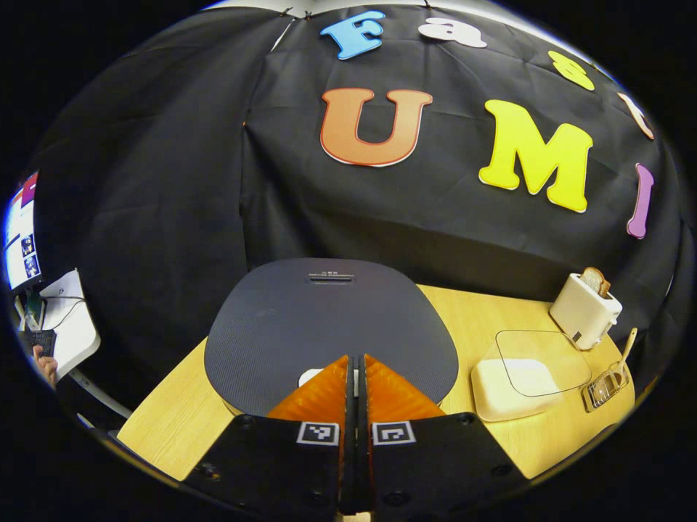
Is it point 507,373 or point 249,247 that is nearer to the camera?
point 507,373

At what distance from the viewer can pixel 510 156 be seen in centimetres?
39.4

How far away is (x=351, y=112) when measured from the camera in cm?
50.1

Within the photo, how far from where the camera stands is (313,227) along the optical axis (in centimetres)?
64.4

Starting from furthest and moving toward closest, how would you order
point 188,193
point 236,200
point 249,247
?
1. point 249,247
2. point 236,200
3. point 188,193

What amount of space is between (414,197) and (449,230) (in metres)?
0.126

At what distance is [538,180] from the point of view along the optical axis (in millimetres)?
380

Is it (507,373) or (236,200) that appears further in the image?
(236,200)

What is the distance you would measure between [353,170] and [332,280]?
1.409 ft

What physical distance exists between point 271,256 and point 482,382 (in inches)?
27.85

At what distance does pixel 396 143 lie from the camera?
494 millimetres

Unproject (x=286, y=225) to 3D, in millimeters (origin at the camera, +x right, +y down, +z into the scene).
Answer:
(-193, -126, 690)

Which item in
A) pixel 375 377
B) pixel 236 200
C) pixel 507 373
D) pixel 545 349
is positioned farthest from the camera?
pixel 236 200

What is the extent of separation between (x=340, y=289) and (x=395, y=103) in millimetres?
569

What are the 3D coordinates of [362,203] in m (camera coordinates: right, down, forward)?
(0.035, -0.165, 0.564)

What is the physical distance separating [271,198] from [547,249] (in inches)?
32.01

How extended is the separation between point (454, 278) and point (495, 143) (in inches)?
16.79

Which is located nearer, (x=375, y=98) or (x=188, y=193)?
(x=375, y=98)

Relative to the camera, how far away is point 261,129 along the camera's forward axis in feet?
1.868

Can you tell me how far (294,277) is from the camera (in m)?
0.228

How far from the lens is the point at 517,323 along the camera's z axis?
433mm

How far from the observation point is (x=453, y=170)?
0.472 meters

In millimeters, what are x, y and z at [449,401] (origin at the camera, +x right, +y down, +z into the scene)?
(145, 234, 254)
